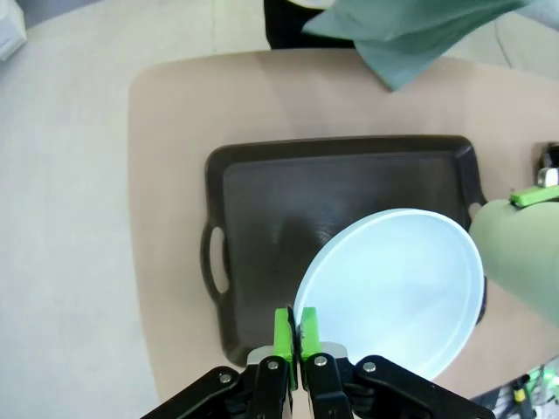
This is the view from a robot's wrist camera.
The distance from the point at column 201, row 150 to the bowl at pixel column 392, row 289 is 12.7 in.
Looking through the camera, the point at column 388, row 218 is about 5.6 in away.
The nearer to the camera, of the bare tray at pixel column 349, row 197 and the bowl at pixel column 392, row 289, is the bowl.
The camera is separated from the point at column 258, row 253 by 16.0 in.
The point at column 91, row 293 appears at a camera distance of 41.9 in.
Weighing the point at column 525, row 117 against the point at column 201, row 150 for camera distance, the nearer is the point at column 201, row 150.
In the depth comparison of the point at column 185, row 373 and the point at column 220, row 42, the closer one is the point at column 185, row 373.
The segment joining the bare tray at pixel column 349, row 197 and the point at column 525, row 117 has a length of 19.3 in.
